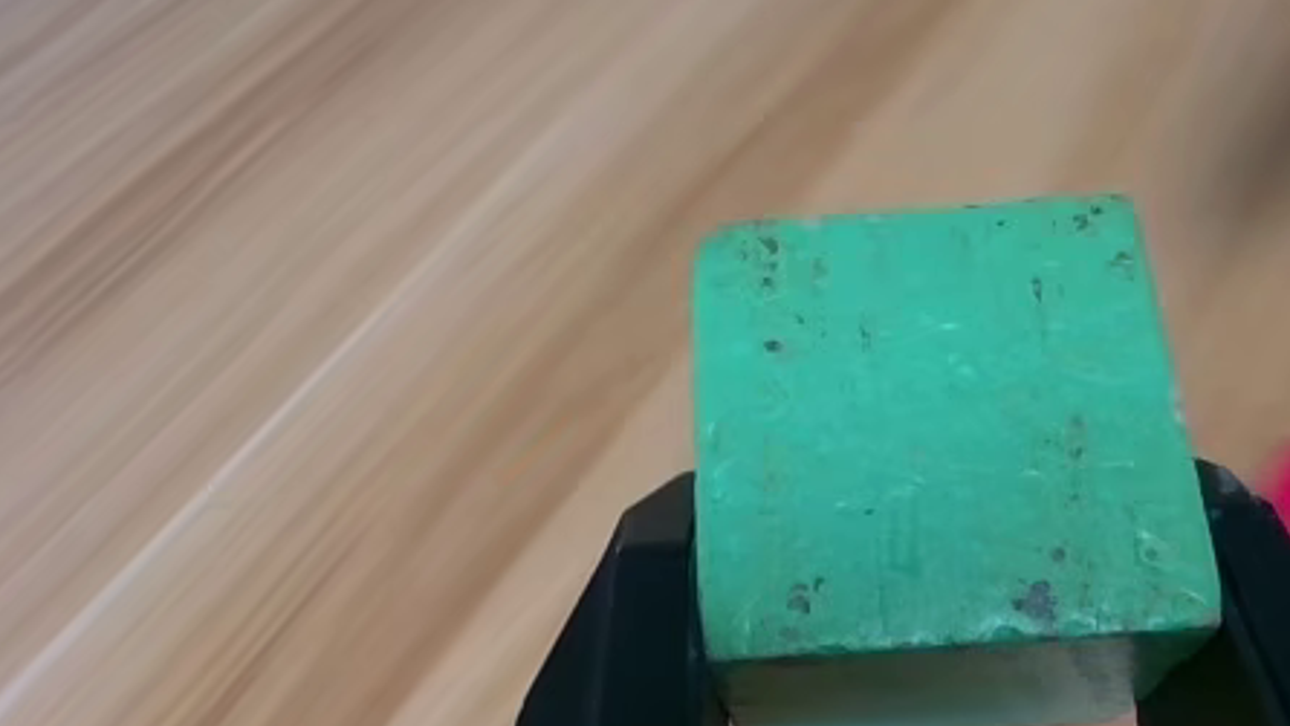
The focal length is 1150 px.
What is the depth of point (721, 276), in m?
0.099
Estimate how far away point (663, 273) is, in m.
0.304
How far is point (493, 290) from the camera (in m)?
0.309
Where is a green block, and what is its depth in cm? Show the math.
Pixel: (953, 455)
Edge pixels: (695, 492), (1190, 451)
Size in the image = √((1190 - 695)² + (492 - 451)²) = 497 px
Actual size ≈ 3.9 cm
Distance from the camera = focal length × actual size / size in the image = 1150 × 3.9 / 497 = 9.0 cm
